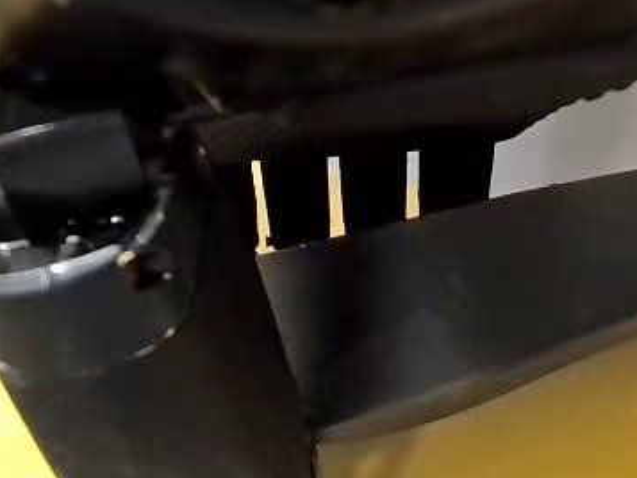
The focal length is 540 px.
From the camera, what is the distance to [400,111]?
2.85 inches

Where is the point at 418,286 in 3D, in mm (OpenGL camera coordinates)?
(17, -8, -91)

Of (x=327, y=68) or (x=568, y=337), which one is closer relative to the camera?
(x=327, y=68)

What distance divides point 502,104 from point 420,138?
1.5 cm

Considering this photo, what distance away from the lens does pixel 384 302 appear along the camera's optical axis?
8.9cm

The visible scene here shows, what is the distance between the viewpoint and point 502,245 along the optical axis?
0.099m

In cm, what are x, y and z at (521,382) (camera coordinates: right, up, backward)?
(3.7, -2.6, -9.6)

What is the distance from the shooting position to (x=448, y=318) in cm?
9.0

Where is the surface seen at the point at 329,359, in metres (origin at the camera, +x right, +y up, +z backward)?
(0.002, -0.019, -0.085)

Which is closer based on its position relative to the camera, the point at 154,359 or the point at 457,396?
the point at 154,359

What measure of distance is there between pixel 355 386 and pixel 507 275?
0.115 feet

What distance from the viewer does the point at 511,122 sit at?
78 mm

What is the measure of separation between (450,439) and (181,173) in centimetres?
14.7

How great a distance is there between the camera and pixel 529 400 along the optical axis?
0.591 ft

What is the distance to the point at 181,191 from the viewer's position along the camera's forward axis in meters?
0.061

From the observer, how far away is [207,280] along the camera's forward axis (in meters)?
0.062

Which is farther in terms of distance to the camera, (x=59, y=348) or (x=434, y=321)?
(x=434, y=321)

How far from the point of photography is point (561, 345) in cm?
9.7

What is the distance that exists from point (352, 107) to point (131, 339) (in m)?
0.039

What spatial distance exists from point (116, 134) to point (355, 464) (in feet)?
0.448

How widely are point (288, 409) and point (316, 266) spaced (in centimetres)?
2.6
